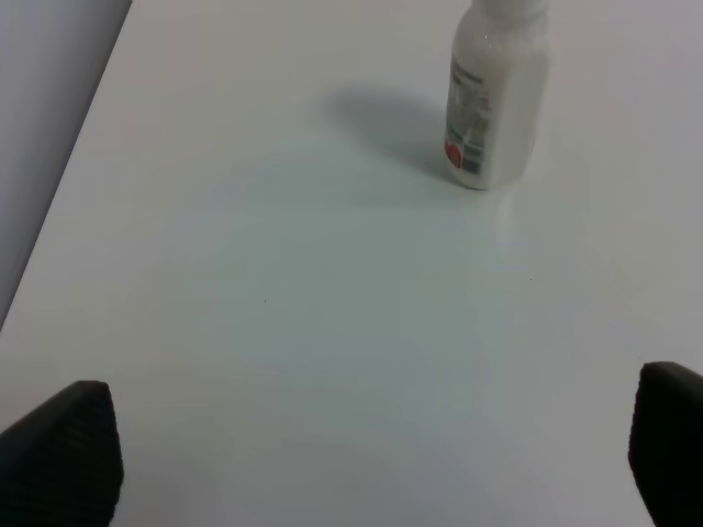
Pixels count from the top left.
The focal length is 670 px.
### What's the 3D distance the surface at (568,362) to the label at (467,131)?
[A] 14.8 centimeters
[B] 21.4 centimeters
A

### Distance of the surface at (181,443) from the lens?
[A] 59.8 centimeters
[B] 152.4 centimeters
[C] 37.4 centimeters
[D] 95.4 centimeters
C

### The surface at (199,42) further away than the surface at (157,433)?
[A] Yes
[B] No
A

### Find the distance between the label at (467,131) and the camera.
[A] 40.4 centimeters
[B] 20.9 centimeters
A

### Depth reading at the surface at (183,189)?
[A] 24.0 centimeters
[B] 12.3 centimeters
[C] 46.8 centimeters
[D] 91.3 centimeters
C

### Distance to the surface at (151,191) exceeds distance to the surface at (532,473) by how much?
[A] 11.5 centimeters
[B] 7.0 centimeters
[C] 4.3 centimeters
A

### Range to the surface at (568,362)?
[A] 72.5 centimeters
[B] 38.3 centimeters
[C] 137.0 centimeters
B

